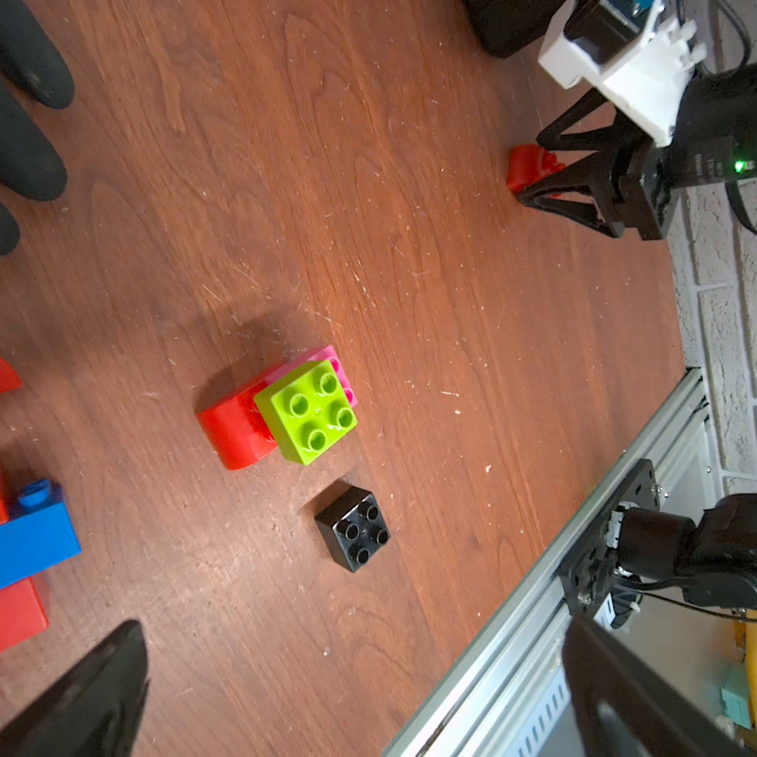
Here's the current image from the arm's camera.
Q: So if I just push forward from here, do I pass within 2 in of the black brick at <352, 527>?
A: No
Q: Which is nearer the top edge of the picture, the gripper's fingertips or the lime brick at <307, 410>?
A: The lime brick at <307, 410> is closer to the top edge than the gripper's fingertips.
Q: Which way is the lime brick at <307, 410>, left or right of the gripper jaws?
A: Left for the lime brick at <307, 410>.
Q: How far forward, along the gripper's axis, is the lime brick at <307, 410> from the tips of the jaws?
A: Approx. 8.8 cm.
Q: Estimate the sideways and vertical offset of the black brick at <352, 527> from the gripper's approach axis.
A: It's 0.4 cm left and 8.5 cm down.
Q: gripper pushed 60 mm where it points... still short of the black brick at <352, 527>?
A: Yes
